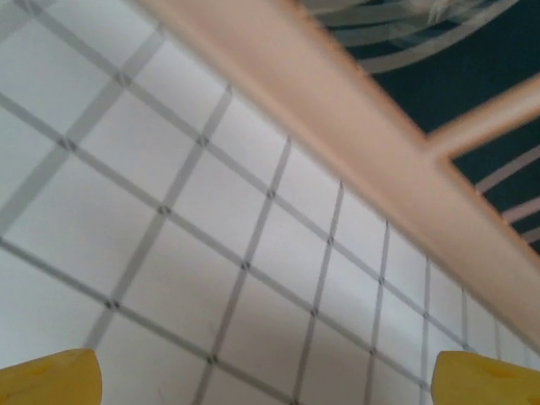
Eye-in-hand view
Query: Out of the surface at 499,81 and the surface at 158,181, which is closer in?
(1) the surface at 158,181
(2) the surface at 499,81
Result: (1) the surface at 158,181
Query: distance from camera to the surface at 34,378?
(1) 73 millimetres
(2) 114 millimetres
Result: (1) 73 millimetres
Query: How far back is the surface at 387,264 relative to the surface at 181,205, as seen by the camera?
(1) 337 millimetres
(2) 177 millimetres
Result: (2) 177 millimetres
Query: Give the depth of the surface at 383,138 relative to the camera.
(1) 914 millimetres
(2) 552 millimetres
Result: (2) 552 millimetres
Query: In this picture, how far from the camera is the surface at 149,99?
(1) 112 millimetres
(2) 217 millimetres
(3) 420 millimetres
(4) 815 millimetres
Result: (3) 420 millimetres
